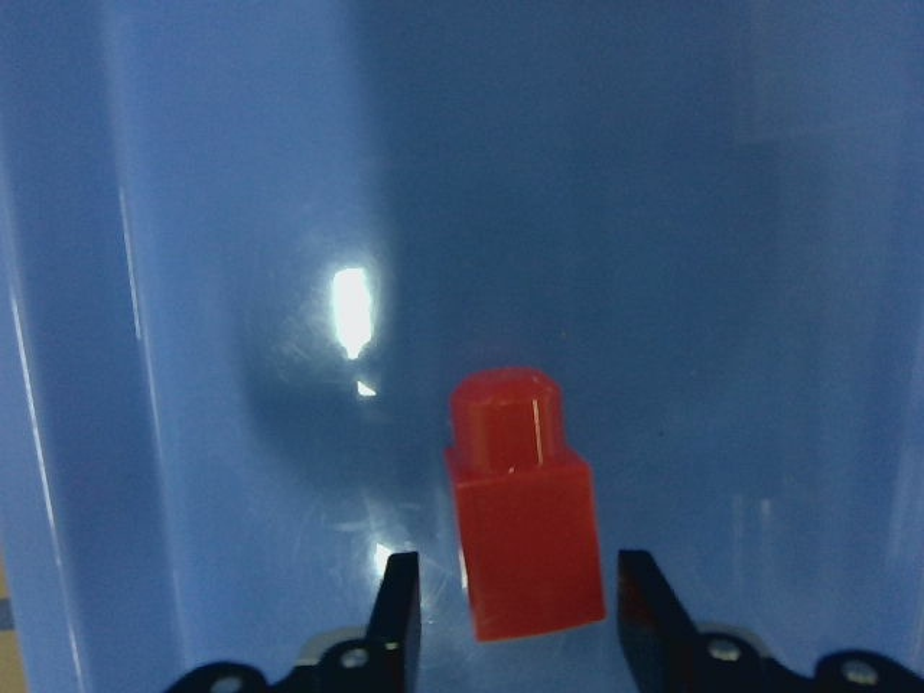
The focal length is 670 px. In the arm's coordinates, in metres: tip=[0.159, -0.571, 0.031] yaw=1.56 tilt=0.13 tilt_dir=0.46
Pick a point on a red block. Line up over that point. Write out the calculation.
Red block: at (524, 521)
Going straight down, the gripper lands at: (517, 588)
Offset right in the picture ≈ 0.002 m
Offset up in the picture ≈ 0.016 m
Picture right, in the arm's axes = (cos(yaw), sin(yaw)) = (cos(1.56), sin(1.56)) = (0.011, 1.000)
Picture up, in the arm's axes = (-sin(yaw), cos(yaw)) = (-1.000, 0.011)
Move = offset right · picture right + offset up · picture up = 0.002 · (0.011, 1.000) + 0.016 · (-1.000, 0.011) = (-0.016, 0.002) m
Goal = tip + move = (0.159, -0.571) + (-0.016, 0.002) = (0.143, -0.569) m
Distance to move = √((-0.016)² + 0.002²) = 0.016 m
Lined up to begin with (within 0.02 m)? 0.016 < 0.02, so yes
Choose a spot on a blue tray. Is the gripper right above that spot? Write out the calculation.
Blue tray: at (217, 217)
Going straight down, the gripper lands at: (517, 588)
Offset right in the picture ≈ -0.073 m
Offset up in the picture ≈ 0.087 m
Picture right, in the arm's axes = (cos(yaw), sin(yaw)) = (cos(1.56), sin(1.56)) = (0.011, 1.000)
Picture up, in the arm's axes = (-sin(yaw), cos(yaw)) = (-1.000, 0.011)
Move = offset right · picture right + offset up · picture up = -0.073 · (0.011, 1.000) + 0.087 · (-1.000, 0.011) = (-0.088, -0.072) m
Goal = tip + move = (0.159, -0.571) + (-0.088, -0.072) = (0.071, -0.643) m
Distance to move = √((-0.088)² + (-0.072)²) = 0.114 m
Lined up (within 0.02 m)? 0.114 ≥ 0.02, so no
